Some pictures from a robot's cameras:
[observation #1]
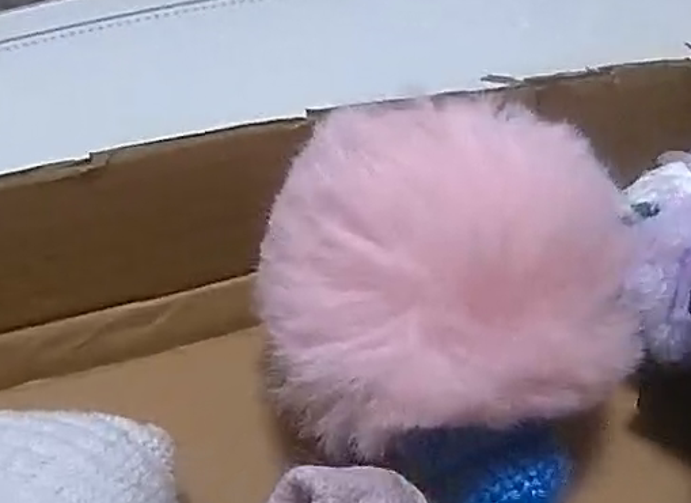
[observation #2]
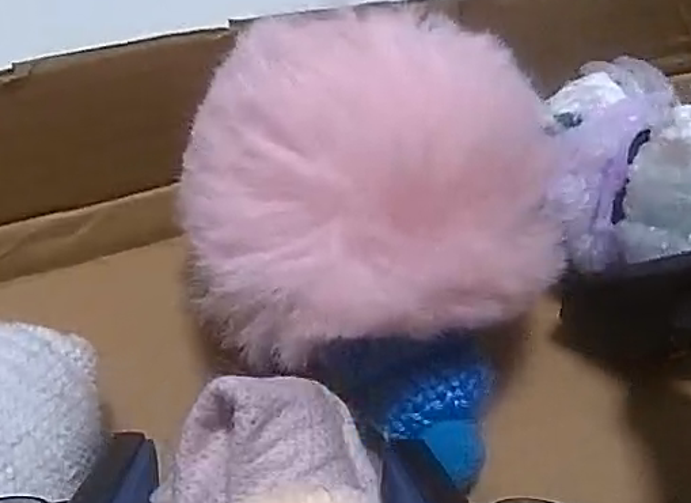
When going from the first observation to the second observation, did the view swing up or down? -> down
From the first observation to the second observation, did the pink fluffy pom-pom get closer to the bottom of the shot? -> no
